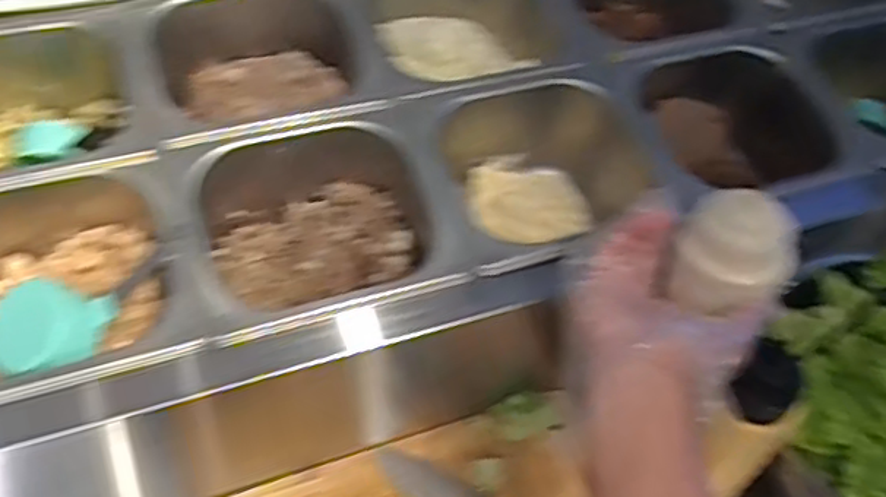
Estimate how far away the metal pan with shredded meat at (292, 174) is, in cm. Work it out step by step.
Edges: (187, 252), (442, 184)
Real span ~ 18.8 cm
Span in the image = sqrt((442 - 187)**2 + (252 - 184)**2) = 264 px
Focal length ~ 820 px
Depth = focal length * real span / span in the image = 820 * 18.8 / 264 = 58.4 cm
